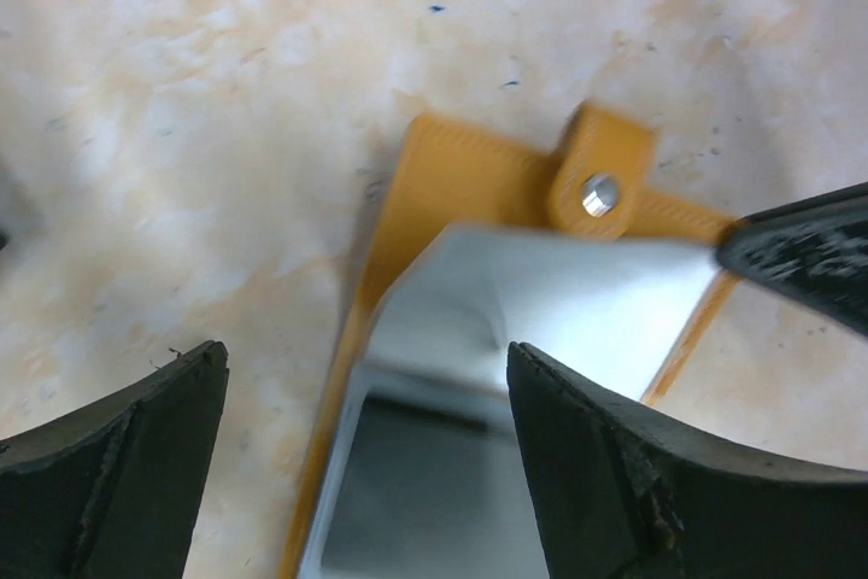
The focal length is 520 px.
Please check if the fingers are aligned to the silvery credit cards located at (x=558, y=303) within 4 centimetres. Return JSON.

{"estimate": false}

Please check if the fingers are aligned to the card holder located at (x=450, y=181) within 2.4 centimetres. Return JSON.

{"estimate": false}

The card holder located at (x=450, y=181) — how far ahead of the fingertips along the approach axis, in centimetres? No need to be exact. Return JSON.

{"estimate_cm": 3}

